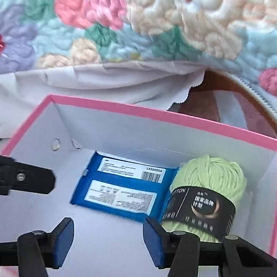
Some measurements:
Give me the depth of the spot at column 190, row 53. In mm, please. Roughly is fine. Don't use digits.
two hundred thirty-seven millimetres

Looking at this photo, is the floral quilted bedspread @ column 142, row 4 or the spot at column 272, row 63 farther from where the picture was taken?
the floral quilted bedspread @ column 142, row 4

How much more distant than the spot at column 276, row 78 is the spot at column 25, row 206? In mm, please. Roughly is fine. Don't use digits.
ninety-six millimetres

